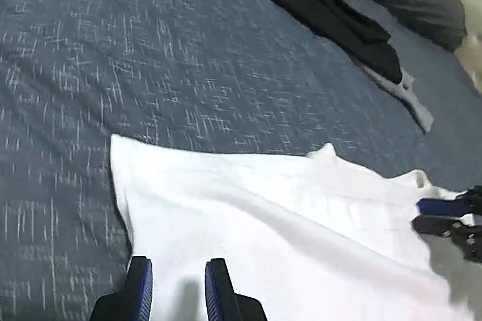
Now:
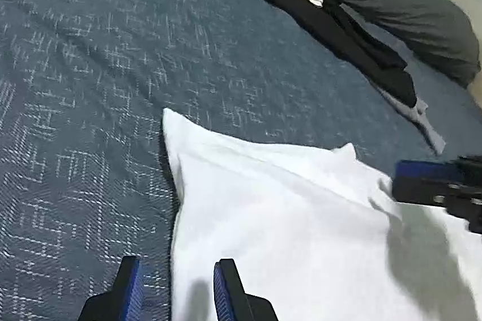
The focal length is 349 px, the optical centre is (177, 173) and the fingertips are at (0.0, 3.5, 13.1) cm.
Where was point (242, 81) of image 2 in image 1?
[209, 82]
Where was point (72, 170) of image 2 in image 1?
[20, 225]
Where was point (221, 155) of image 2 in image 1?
[181, 183]
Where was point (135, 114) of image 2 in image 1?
[86, 145]
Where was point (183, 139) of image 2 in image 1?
[133, 171]
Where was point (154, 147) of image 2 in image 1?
[107, 183]
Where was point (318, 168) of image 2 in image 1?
[293, 179]
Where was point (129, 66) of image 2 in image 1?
[79, 87]
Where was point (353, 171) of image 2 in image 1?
[333, 174]
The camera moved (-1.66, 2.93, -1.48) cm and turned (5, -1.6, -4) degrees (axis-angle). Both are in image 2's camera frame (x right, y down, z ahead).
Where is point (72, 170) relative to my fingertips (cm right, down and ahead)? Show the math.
In image 1: (20, 225)
Lens distortion: large, but it mostly cancels out here
With the camera's turn undone = (20, 225) rotated by (-5, 1.6, 4) degrees = (25, 245)
Parallax in y = 245 − 170 = 75 px
Pixels from centre = 245 − 173 = 72 px
Depth = (focal length × move down − pixels from centre × move ahead) / parallax = (349 × 2.93 − 72 × (-1.48)) / 75 = (1022.57 − (-106.56)) / 75 = 1129.13 / 75 = 15.1 cm
Right of the camera ≈ -4.7 cm
Down from the camera ≈ -0.1 cm
Offset = (right, down, depth) − fingertips = (-4.7, -0.1, 15.1) − (0.0, 3.5, 13.1) = (-4.7, -3.6, 2.0) cm
Is that point where the fingertips would close? no
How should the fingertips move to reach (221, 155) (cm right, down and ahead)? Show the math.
In image 1: (181, 183)
Lens distortion: small
With the camera's turn undone = (181, 183) rotated by (-5, 1.6, 4) degrees = (189, 214)
Parallax in y = 214 − 155 = 59 px
Pixels from centre = 214 − 173 = 41 px
Depth = (focal length × move down − pixels from centre × move ahead) / parallax = (349 × 2.93 − 41 × (-1.48)) / 59 = (1022.57 − (-60.68)) / 59 = 1083.25 / 59 = 18.4 cm
Right of the camera = (x − centre x) × depth / focal length = (221 − 177) × 18.4 / 349 = 2.3 cm
Down from the camera = (y − centre y) × depth / focal length = (155 − 173) × 18.4 / 349 = -0.9 cm
Offset = (right, down, depth) − fingertips = (2.3, -0.9, 18.4) − (0.0, 3.5, 13.1) = (2.3, -4.4, 5.3) cm
Is that point where the fingertips would close? no
